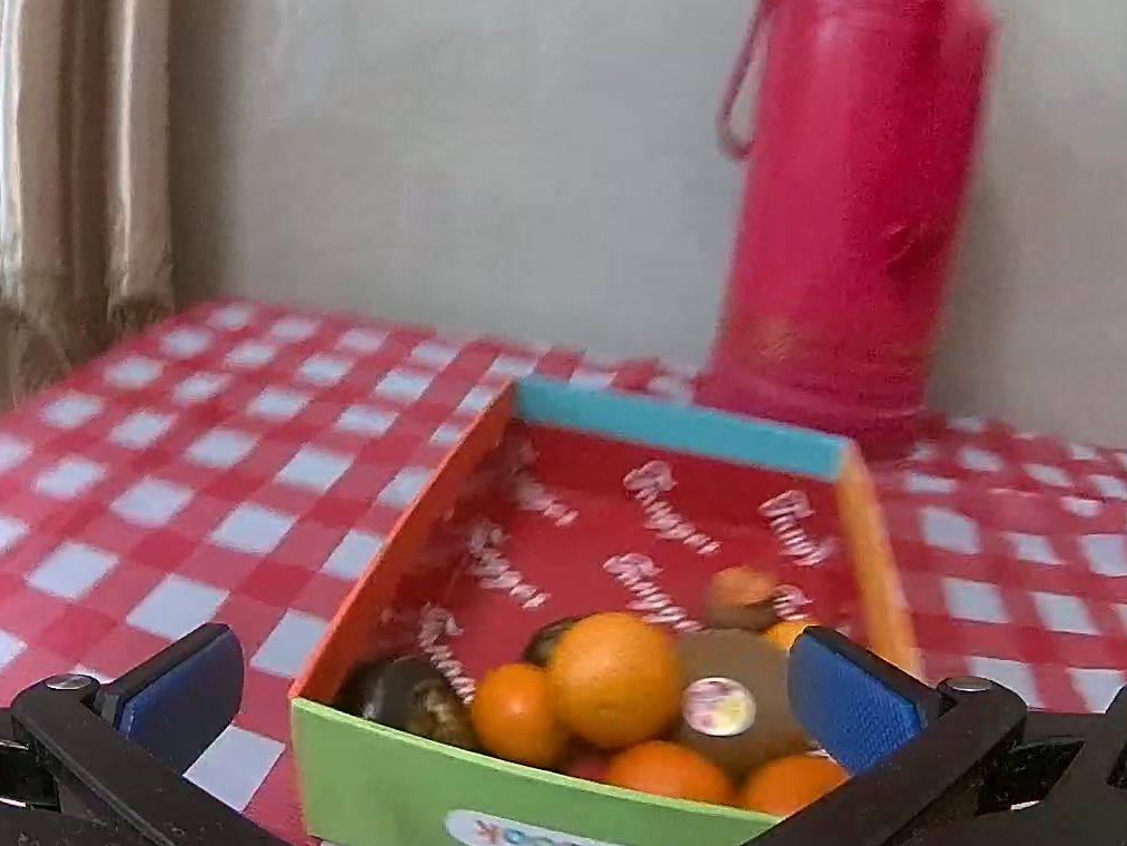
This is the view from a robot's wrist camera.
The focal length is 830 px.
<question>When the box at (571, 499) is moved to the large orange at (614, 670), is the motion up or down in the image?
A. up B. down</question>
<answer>B</answer>
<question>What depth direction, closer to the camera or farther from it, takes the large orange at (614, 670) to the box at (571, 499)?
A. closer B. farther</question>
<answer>B</answer>
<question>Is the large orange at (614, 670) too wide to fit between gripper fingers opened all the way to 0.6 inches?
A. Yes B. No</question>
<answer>A</answer>
